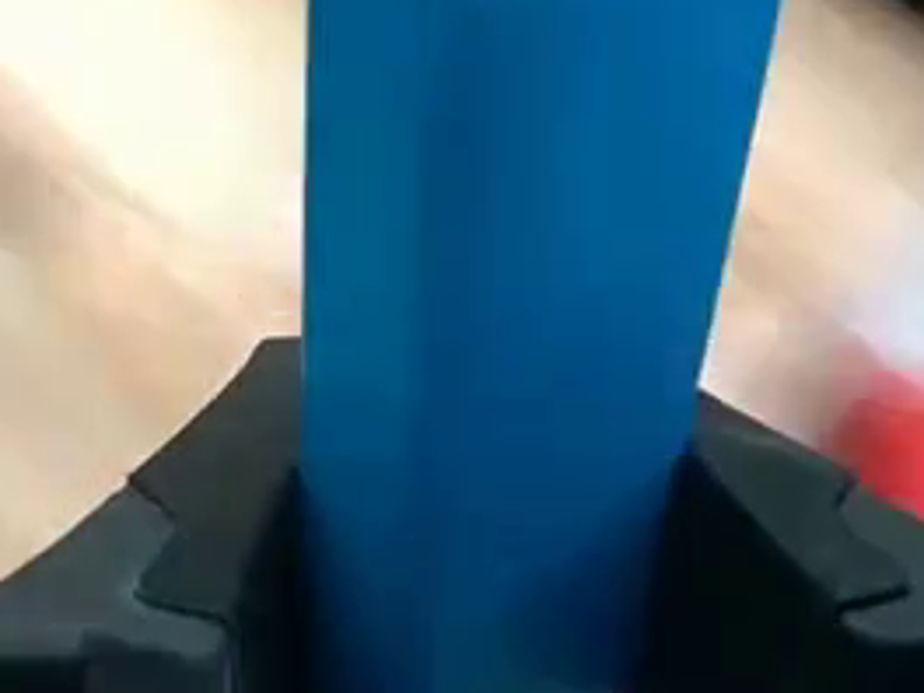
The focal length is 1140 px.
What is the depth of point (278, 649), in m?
0.08
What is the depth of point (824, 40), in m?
0.31
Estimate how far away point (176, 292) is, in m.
0.32
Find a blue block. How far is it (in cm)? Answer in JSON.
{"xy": [544, 19], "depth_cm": 5.7}
